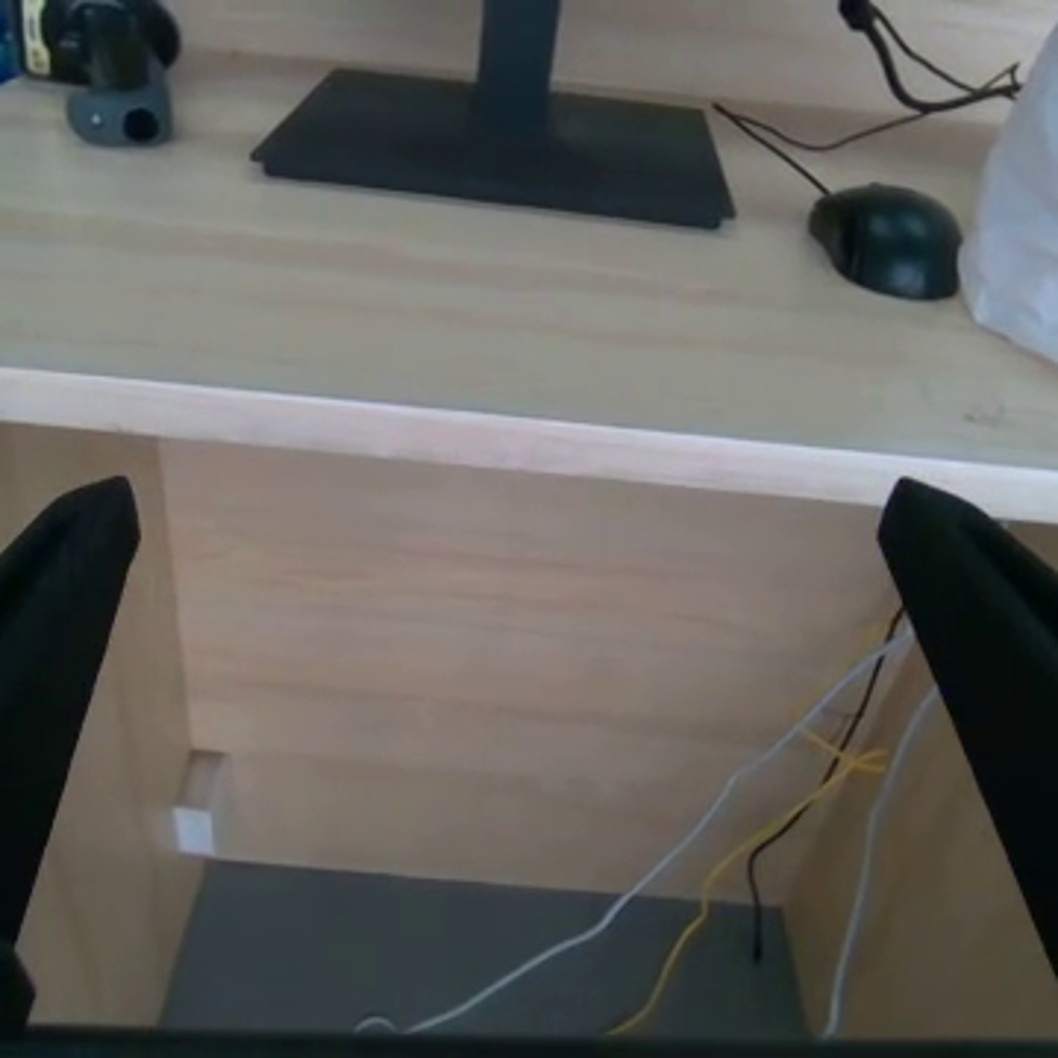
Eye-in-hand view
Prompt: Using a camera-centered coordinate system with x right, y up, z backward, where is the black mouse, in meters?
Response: (0.187, 0.128, -0.390)

